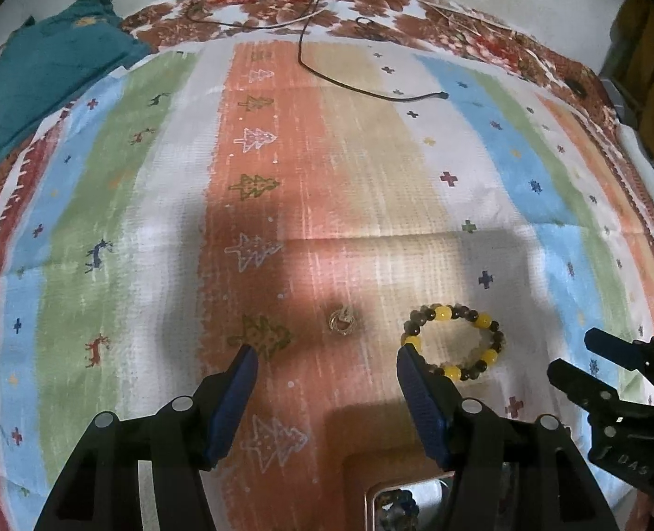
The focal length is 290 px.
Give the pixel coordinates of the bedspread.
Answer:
(136, 216)

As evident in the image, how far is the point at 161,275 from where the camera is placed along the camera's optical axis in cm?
18.8

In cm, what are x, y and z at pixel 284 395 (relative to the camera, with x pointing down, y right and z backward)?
(8.1, -2.7, -16.4)

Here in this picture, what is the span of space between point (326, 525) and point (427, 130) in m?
0.389

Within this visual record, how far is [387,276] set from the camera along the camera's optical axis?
0.210 meters

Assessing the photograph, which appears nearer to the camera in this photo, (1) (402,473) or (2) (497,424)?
(2) (497,424)

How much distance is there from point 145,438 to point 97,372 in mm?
154

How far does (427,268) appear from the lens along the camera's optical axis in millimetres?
217

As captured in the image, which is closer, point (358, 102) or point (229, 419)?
point (229, 419)

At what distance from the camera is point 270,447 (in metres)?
0.147

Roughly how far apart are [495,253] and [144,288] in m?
0.298

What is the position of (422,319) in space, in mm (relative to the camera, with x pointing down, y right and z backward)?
(39, 71, -199)

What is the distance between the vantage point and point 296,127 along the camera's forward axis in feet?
0.893

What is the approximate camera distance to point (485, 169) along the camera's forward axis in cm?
27.9

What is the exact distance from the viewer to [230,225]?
21.2 centimetres

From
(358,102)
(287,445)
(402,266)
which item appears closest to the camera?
(287,445)

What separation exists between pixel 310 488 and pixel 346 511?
0.030 metres

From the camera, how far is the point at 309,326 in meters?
0.187
